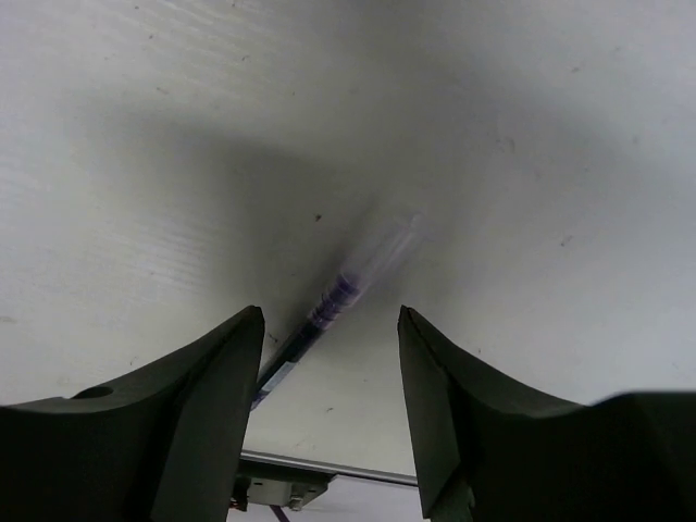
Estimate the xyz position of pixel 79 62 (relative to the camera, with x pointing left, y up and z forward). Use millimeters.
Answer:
(59, 45, 92)

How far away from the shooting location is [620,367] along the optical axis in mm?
190

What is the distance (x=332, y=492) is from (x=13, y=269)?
0.283m

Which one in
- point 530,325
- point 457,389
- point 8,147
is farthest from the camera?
point 530,325

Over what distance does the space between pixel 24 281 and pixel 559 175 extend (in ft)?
0.588

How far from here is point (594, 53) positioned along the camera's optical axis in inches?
3.52

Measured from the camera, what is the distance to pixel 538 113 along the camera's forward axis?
3.93 inches

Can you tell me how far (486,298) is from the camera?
15.3 centimetres

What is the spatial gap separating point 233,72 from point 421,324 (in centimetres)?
8.1

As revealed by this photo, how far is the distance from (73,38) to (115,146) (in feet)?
0.086

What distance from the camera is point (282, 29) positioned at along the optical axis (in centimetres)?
8.7

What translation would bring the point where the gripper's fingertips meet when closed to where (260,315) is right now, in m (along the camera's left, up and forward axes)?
(0.024, 0.000, -0.003)

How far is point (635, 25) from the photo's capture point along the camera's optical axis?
85mm

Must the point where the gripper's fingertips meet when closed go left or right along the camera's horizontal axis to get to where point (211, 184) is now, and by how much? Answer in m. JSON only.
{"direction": "left", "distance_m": 0.031}

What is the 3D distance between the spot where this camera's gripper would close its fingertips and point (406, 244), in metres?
0.038

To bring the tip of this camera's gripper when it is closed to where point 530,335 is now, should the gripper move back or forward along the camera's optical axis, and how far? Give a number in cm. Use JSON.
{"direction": "forward", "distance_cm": 2.2}

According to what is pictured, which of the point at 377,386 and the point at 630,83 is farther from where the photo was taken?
the point at 377,386

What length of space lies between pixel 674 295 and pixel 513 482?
0.448 feet

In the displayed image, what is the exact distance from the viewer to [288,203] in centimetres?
12.2

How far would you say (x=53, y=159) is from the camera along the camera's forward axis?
4.39 inches

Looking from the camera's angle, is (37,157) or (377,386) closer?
(37,157)

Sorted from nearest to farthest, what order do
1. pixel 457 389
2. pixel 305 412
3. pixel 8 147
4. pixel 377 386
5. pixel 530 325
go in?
pixel 457 389, pixel 8 147, pixel 530 325, pixel 377 386, pixel 305 412

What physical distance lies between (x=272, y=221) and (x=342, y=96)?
0.146 ft

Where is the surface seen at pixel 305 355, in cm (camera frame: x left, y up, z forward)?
(1.9, -3.8, 18.5)

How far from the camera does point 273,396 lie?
21.8 cm

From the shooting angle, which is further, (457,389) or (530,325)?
(530,325)

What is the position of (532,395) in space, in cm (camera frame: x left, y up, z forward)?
(-3.2, -2.3, 7.5)
